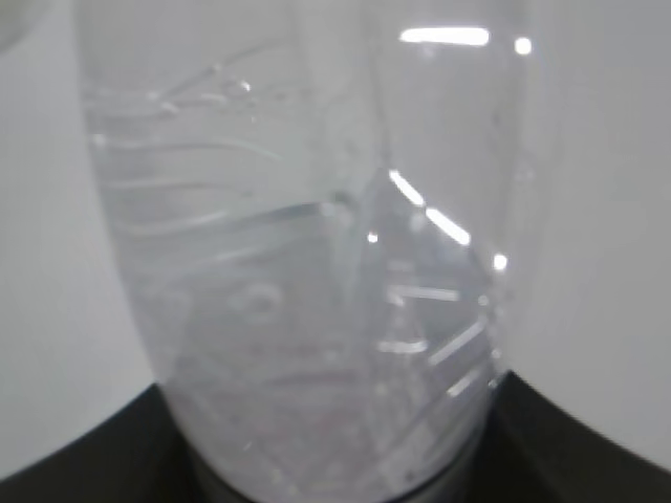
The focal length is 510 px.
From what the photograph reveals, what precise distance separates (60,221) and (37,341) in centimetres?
6.5

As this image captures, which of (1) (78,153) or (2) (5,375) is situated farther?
(1) (78,153)

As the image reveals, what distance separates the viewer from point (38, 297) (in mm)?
259

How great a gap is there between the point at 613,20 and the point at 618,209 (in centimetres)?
13.6

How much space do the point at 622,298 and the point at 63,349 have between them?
11.91 inches

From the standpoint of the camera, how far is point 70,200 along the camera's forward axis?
0.292 metres

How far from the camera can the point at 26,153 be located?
261 millimetres

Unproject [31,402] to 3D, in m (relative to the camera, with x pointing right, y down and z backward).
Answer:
(-0.147, 0.082, -0.249)

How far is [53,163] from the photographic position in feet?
0.920

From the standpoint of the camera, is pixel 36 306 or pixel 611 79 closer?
pixel 36 306

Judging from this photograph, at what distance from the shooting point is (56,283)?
273 mm

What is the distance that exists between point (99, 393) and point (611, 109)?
0.352 metres

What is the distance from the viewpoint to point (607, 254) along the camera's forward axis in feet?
0.958

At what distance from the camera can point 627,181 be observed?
0.306 meters

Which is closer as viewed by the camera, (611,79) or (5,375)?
(5,375)

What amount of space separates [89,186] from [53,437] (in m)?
0.140

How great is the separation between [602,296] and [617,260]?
0.023 meters

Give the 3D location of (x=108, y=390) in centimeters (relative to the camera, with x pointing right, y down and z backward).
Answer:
(-13.5, 9.3, -30.6)

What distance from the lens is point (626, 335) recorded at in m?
0.279

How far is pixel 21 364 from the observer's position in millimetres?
244

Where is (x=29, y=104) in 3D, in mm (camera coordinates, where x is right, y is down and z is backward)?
(-158, -66, -266)
